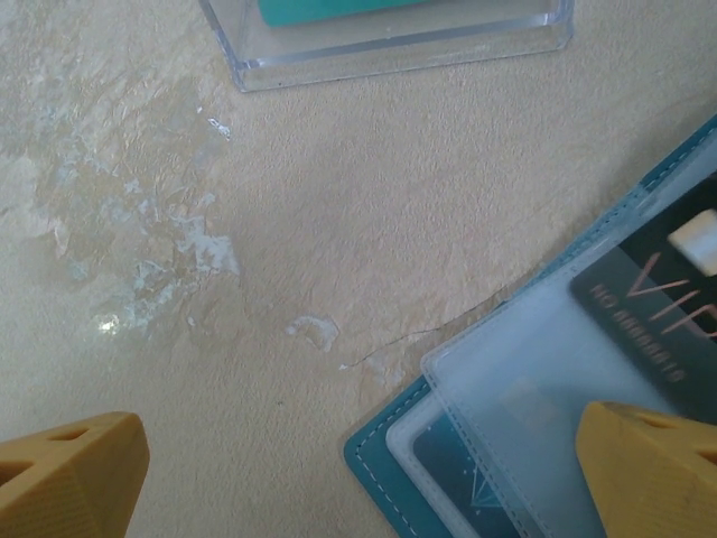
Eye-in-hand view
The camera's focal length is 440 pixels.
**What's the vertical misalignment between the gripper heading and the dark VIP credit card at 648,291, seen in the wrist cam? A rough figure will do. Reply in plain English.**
In the gripper's frame, the dark VIP credit card at 648,291 sits relative to its pointing line, up or down, at 0.02 metres up.

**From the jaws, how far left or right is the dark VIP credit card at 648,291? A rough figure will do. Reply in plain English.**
The side offset from the fingertips to the dark VIP credit card at 648,291 works out to 0.07 metres to the right.

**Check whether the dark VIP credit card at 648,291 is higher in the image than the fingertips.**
Yes.

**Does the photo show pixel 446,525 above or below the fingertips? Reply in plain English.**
In the photo, pixel 446,525 is below the fingertips.

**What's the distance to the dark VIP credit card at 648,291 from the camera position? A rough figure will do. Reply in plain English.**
The camera depth at the dark VIP credit card at 648,291 is 0.10 metres.

